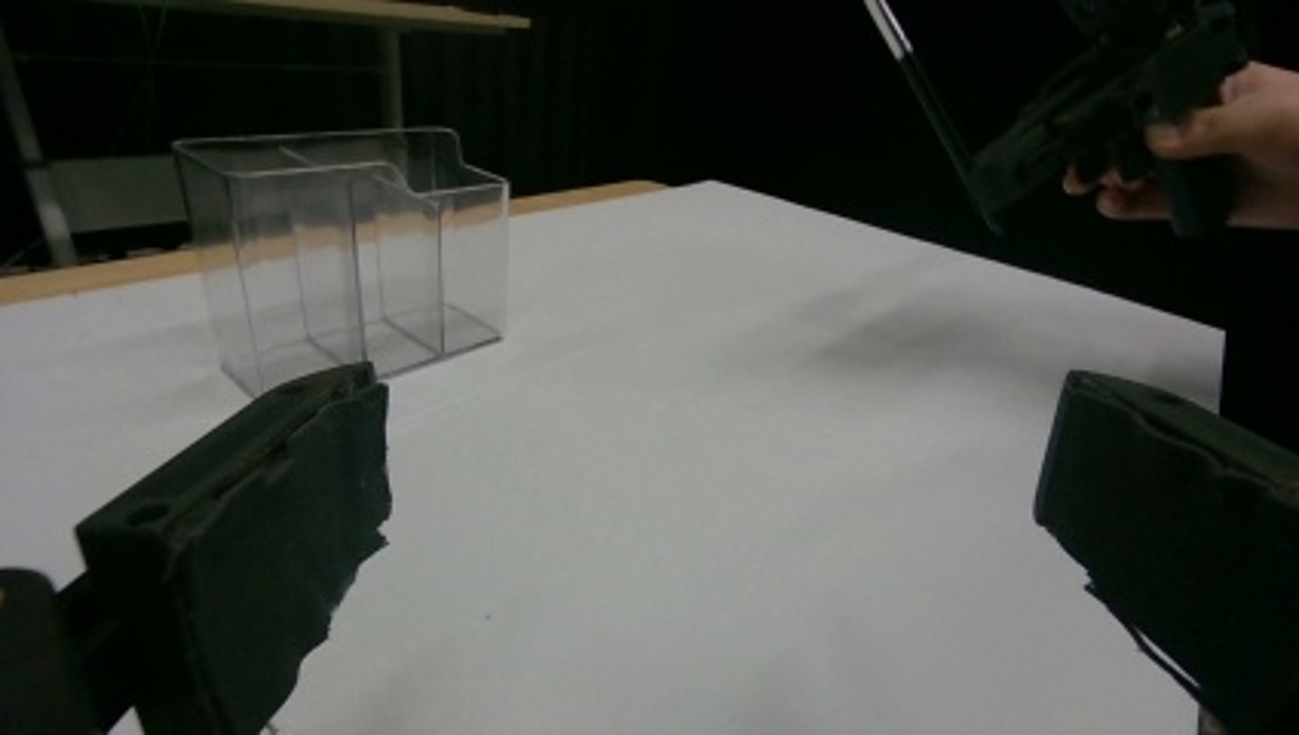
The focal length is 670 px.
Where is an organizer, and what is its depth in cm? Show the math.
Pixel: (350, 225)
Edge pixels: (202, 269), (506, 226)
Span in pixels = sqrt((506 - 202)^2 + (269 - 226)^2) = 307 px
Real span: about 13.1 cm
Distance from the camera = focal length * real span / span in pixels = 670 * 13.1 / 307 = 28.6 cm
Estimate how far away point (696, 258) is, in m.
0.524
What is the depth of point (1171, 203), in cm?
35.4
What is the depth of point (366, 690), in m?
0.178
